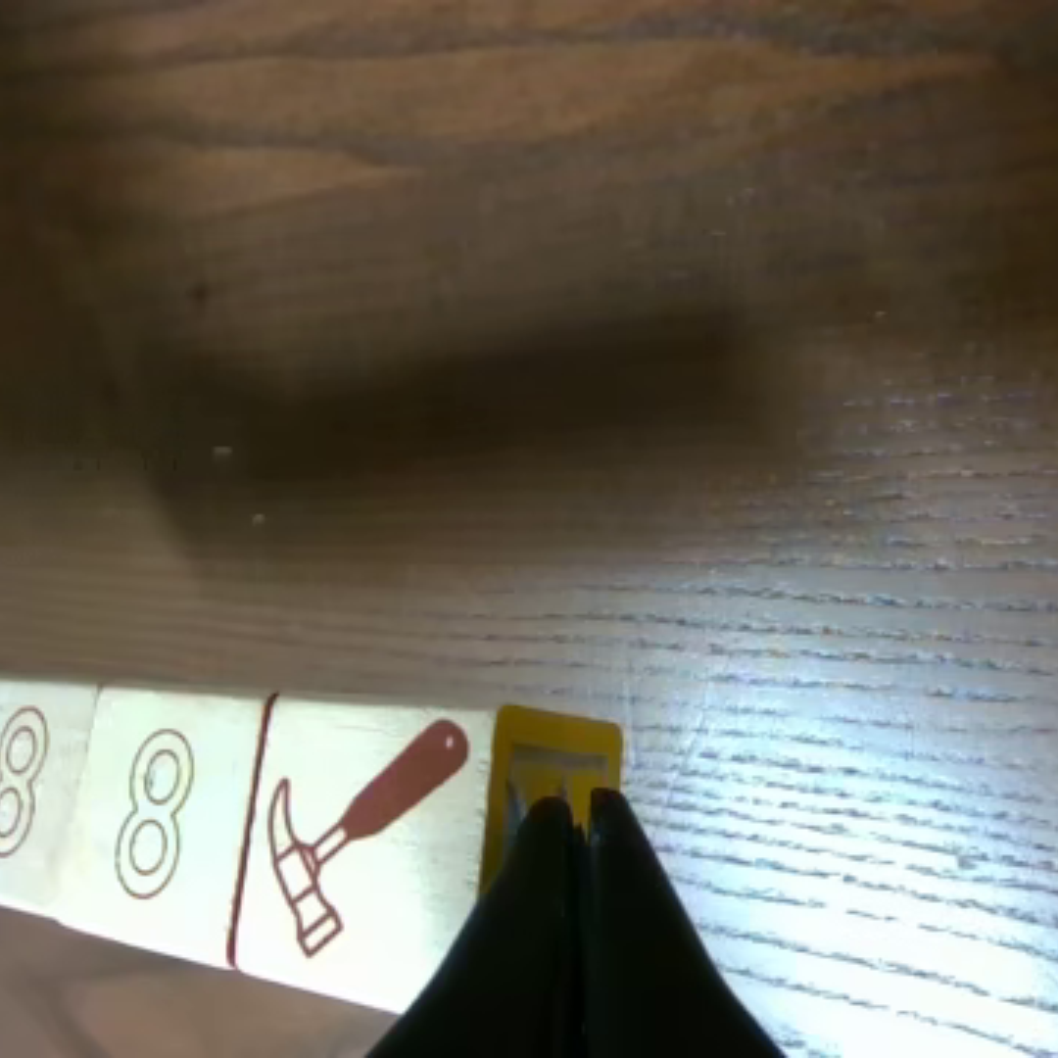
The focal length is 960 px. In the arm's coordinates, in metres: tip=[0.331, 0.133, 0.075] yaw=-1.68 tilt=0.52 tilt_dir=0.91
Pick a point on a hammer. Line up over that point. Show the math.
Hammer: at (427, 762)
Spot straight below the gripper: (762, 653)
Gap right in the image ≈ -0.017 m
Gap up in the image ≈ 0.006 m (as if seen from straight overhead; perspective puts the point's pixel below the landing spot)
Image right, in the arm's axes = (cos(yaw), sin(yaw)) = (cos(-1.68), sin(-1.68)) = (-0.109, -0.994)
Image up, in the arm's axes = (-sin(yaw), cos(yaw)) = (0.994, -0.109)
Move = gap right × image right + gap up × image up = -0.017 × (-0.109, -0.994) + 0.006 × (0.994, -0.109) = (0.008, 0.016) m
Target = tip + move = (0.331, 0.133) + (0.008, 0.016) = (0.339, 0.149) m
Distance to move = √(0.008² + 0.016²) = 0.018 m
Lined up before moving (within 0.02 m)? 0.018 < 0.02, so yes
